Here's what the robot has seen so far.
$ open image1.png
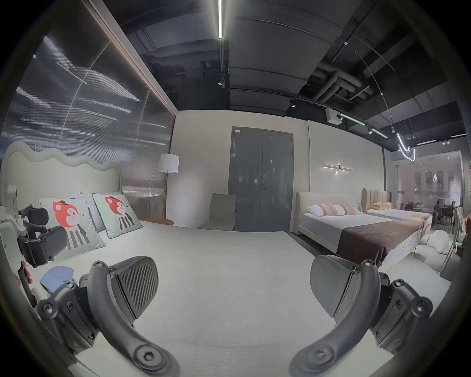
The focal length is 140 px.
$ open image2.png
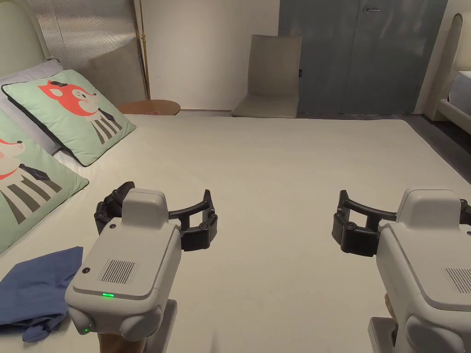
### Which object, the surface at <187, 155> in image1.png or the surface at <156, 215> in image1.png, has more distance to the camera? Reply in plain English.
That would be the surface at <187, 155> in image1.png.

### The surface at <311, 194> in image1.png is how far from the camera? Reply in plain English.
Estimated at 2.83 m.

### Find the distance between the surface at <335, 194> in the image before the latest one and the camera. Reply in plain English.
It's roughly 2.84 m from the lens.

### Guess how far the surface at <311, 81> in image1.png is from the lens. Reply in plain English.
I'd estimate 2.41 m.

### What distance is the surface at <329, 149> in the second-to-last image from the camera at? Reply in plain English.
Its depth is about 3.01 m.

